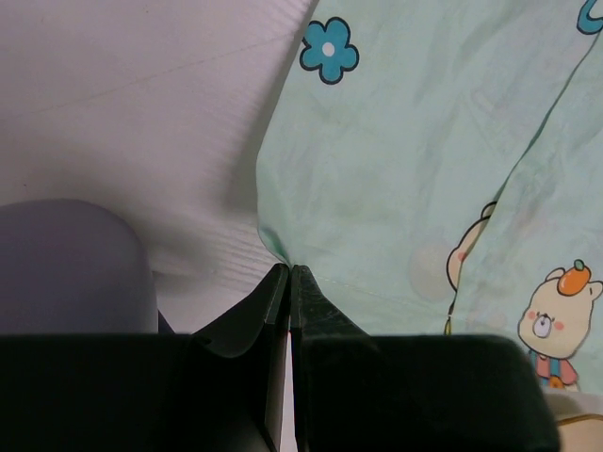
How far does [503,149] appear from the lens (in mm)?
183

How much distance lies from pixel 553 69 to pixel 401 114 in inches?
3.11

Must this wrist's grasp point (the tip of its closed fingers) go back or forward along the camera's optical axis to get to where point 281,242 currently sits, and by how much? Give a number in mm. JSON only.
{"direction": "forward", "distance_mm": 19}

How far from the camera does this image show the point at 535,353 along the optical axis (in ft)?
0.814

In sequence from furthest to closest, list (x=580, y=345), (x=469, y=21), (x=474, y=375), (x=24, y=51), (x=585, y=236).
(x=580, y=345) > (x=585, y=236) > (x=469, y=21) > (x=24, y=51) > (x=474, y=375)

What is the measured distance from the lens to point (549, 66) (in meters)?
0.171

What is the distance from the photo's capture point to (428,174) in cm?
17.9

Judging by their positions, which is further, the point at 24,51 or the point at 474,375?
the point at 24,51

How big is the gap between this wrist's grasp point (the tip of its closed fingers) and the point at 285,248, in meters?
0.023

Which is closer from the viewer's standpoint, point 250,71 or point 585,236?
point 250,71

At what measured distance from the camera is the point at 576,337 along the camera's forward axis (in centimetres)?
25.1

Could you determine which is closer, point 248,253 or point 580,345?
point 248,253

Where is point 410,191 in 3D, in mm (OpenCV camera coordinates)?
(52, -19, 179)

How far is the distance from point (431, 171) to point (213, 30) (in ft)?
0.373

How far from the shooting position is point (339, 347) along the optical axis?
0.033m

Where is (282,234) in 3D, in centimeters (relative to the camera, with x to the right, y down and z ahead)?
(-1.0, 0.1, 16.8)

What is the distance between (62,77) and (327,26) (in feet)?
0.328

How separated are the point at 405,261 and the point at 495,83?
0.311 feet

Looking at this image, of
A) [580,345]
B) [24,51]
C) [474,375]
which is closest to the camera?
[474,375]

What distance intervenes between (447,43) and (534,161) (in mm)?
82

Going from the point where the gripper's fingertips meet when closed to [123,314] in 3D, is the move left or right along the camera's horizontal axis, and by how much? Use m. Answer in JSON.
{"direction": "left", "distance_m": 0.061}

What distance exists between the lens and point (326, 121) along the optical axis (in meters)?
0.156

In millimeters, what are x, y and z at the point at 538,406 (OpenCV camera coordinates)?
(19, 14, 30)

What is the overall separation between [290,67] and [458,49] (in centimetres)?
7.4

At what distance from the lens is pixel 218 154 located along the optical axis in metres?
0.154

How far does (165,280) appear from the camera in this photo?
0.567ft

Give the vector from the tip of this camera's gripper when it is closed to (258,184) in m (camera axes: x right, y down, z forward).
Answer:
(-0.014, -0.037, 0.009)
